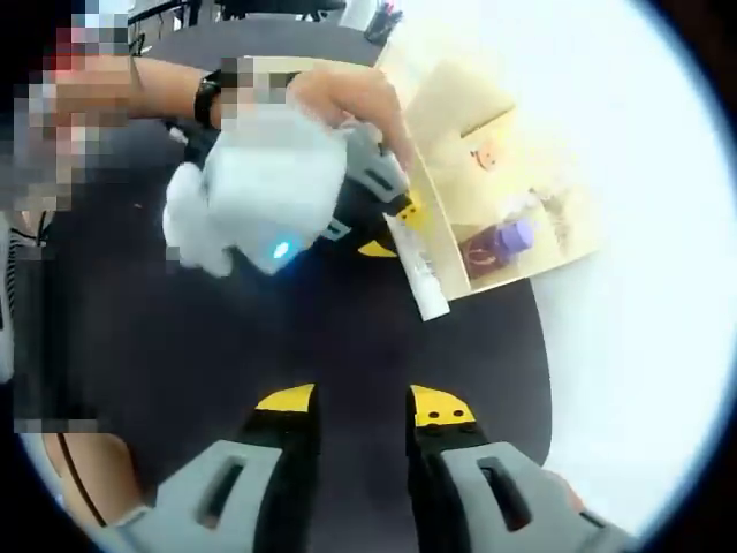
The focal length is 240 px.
**Which has the lower depth value, point (210, 386) or the purple bottle located at (498, 244)? Answer in a sentence.**
It's point (210, 386).

**Which has the lower depth value, the tube located at (420, 277) or the black table located at (287, 334)? Answer in a sentence.**
It's the black table.

**Which has the lower depth value, point (175, 239) or point (343, 263)? Answer in a sentence.**
It's point (175, 239).

**Which has the lower depth value, point (477, 431) or point (316, 332)? Answer in a sentence.**
It's point (477, 431).

**what depth is point (346, 422) at
[metres] Tell me briefly.**
Close to 0.181 m.

**what depth is point (385, 229) at
[metres] Tell me briefly.**
0.211 m from the camera.

